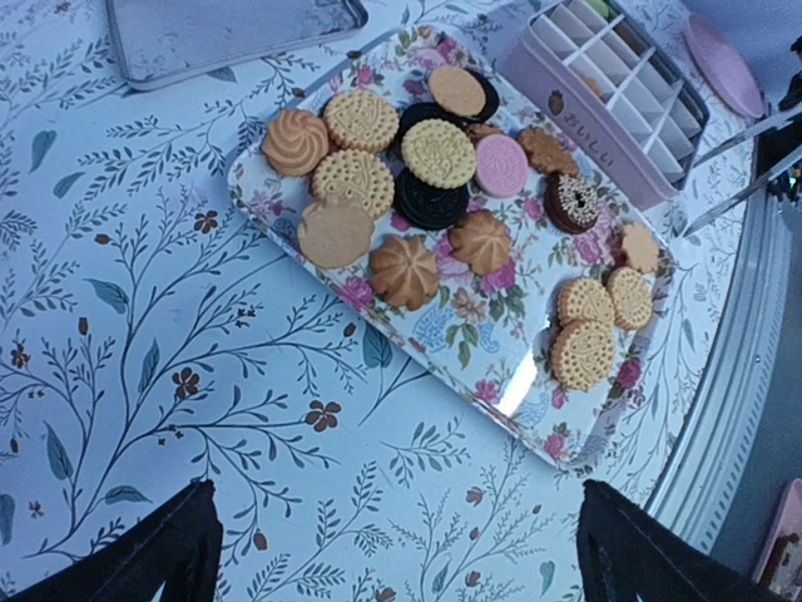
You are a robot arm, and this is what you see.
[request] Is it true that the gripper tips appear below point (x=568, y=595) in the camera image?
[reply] No.
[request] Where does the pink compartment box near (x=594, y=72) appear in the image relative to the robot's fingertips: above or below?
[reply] In the image, the pink compartment box near (x=594, y=72) is above the robot's fingertips.
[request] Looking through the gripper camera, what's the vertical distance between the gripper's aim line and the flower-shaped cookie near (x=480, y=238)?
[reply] About 0.9cm up.
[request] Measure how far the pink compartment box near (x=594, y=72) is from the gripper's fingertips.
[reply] Looks like 34.0cm.
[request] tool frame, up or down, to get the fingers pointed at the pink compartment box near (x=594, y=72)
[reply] You'd move up.
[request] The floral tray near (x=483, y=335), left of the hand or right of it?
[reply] Hmm, right.
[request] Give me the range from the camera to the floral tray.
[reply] 25.6cm, roughly.
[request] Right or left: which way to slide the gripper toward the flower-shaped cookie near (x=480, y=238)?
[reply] For the flower-shaped cookie near (x=480, y=238), it's right.
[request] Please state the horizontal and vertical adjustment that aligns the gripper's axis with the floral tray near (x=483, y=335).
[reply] Go 5.1cm right and 4.5cm down.
